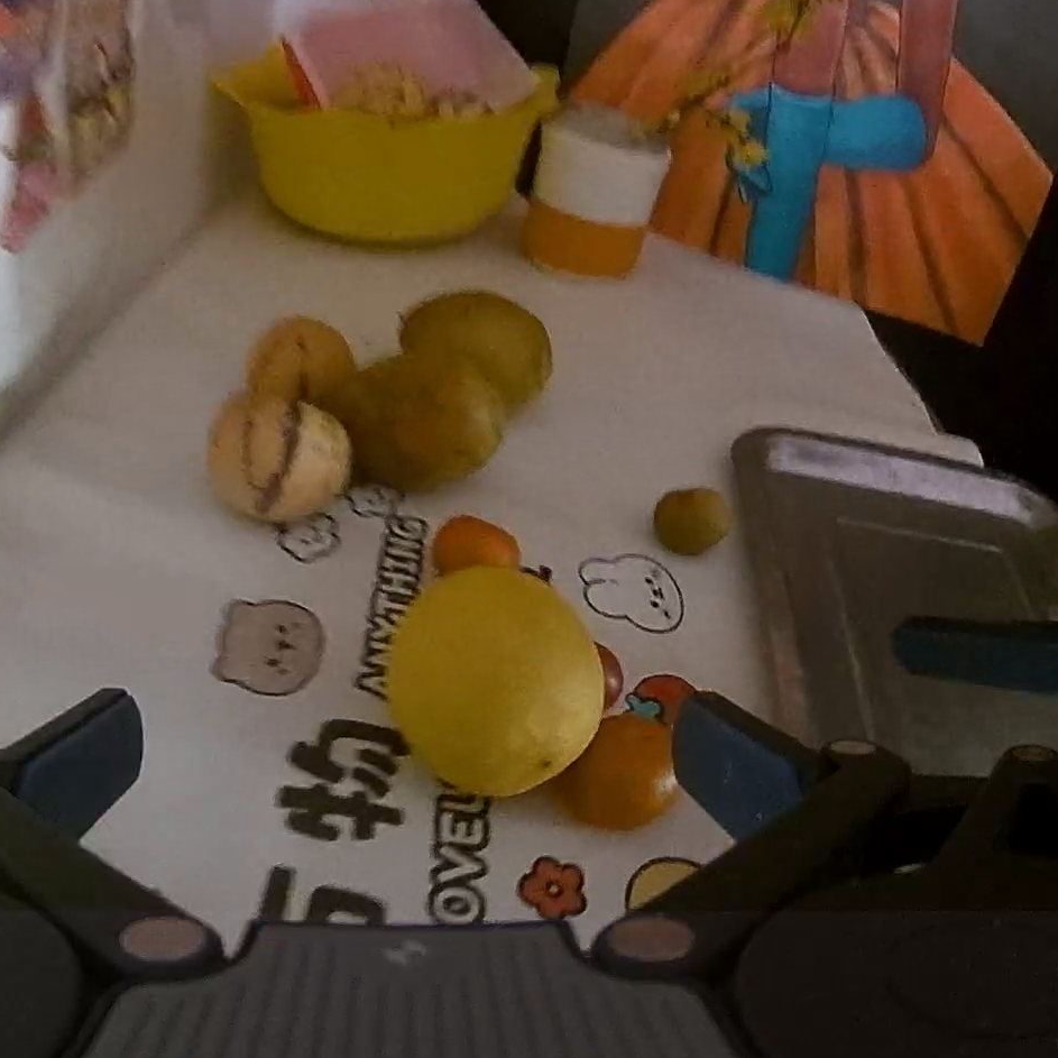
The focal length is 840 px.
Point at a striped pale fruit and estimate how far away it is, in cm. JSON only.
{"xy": [278, 459], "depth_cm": 26.5}
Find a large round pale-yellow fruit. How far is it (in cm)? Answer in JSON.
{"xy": [497, 681], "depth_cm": 19.4}
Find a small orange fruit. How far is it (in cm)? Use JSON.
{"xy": [622, 783], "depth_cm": 20.4}
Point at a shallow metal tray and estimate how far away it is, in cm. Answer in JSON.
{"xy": [864, 534], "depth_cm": 33.7}
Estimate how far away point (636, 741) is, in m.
0.209
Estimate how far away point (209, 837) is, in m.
0.194
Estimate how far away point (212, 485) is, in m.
0.304
